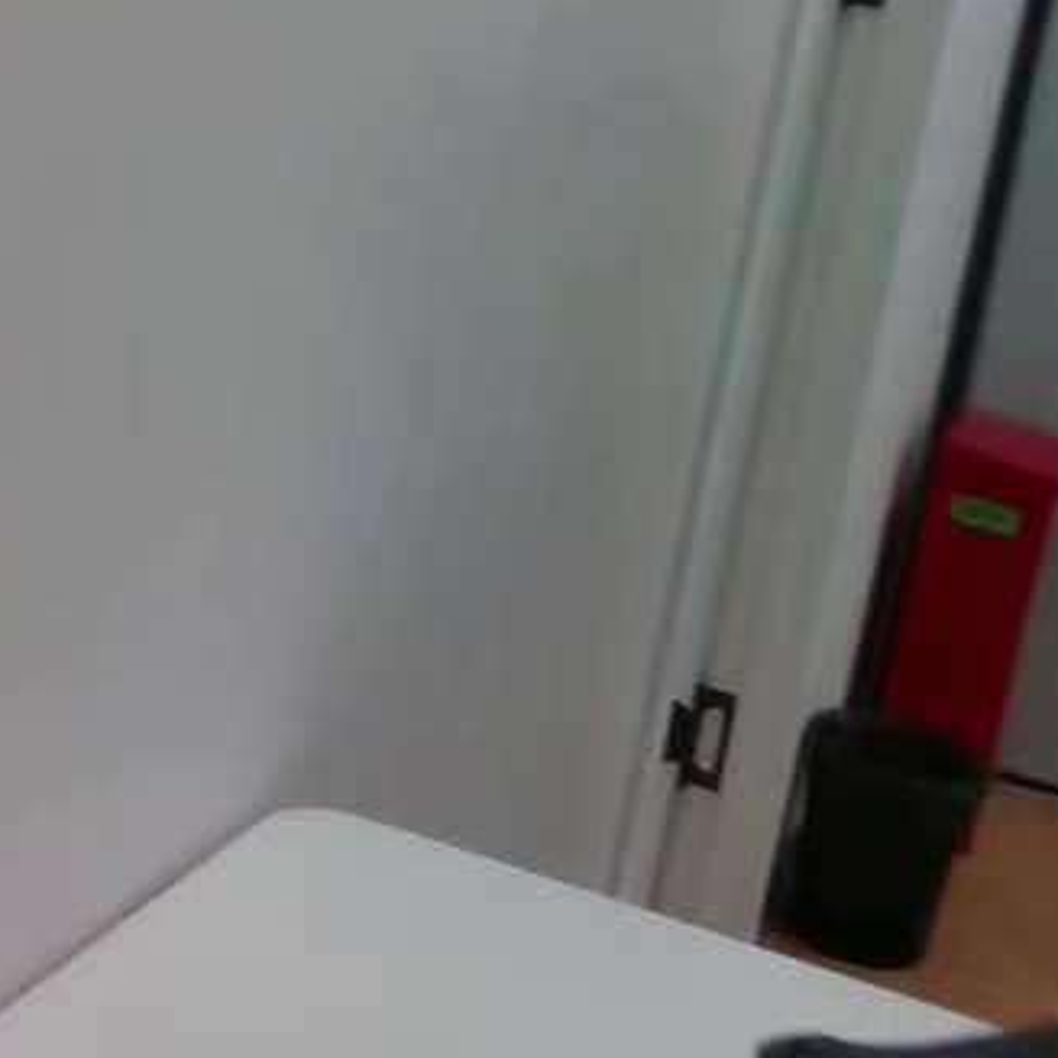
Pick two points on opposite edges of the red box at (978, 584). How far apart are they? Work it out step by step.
Physical size ≈ 16.2 cm
Endpoints: (910, 566), (1031, 599)
Size in the image = √((1031 - 910)² + (599 - 566)²) = 125 px
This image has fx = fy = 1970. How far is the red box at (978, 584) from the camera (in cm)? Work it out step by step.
Depth = focal length · physical size / size in the image = 1970 · 16.2 / 125 = 255.3 cm
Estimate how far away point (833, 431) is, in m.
2.108
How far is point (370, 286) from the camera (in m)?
0.717
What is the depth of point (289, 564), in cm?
70.1
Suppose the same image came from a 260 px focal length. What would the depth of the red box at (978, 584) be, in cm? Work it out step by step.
Depth = focal length · physical size / size in the image = 260 · 16.2 / 125 = 33.7 cm
